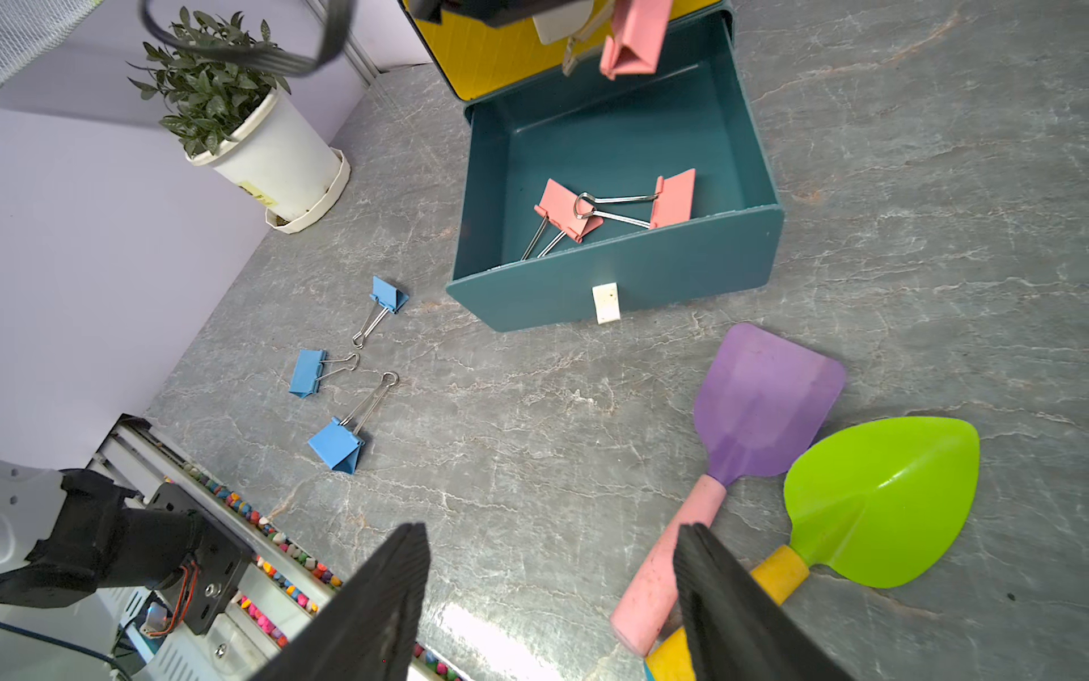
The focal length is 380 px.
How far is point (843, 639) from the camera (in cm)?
20.3
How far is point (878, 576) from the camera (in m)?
0.203
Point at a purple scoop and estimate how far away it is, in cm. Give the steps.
Location: (773, 386)
Edge pixels: (723, 485), (793, 343)
Size in pixels = √((793 - 723)² + (485 - 343)²) = 158 px
Real size ≈ 9.9 cm
Distance = focal length × real size / size in pixels = 380 × 9.9 / 158 = 23.8 cm
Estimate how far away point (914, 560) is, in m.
0.199
